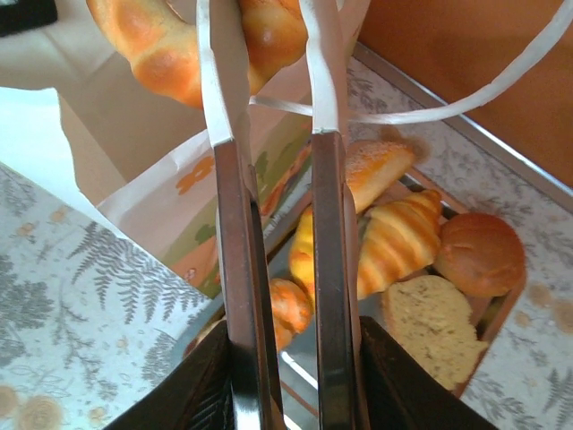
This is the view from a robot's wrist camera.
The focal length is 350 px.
Hey, how wide's the round brown bun at <480, 257>?
~8.7 cm
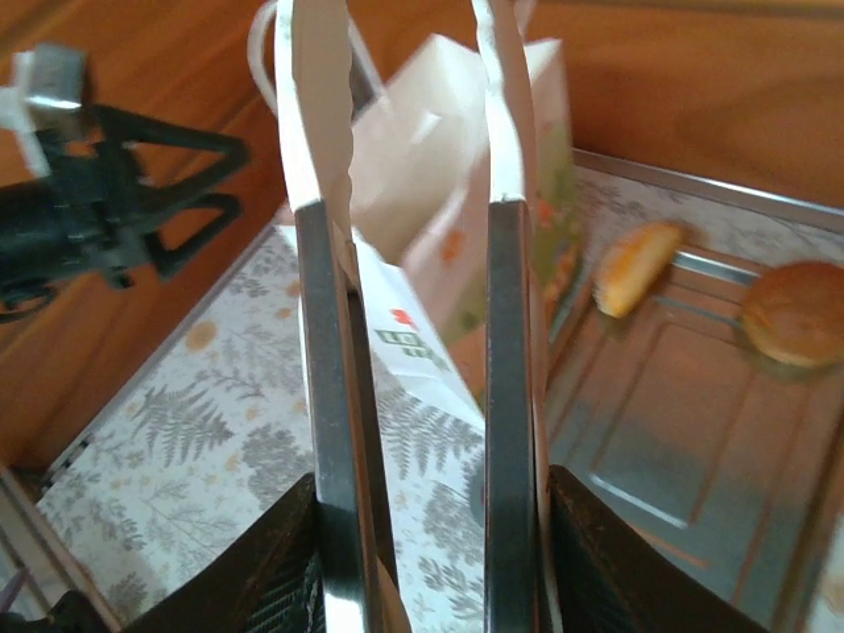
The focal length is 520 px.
Hey, how wide's the tan bun at <631, 264>?
~5.1 cm
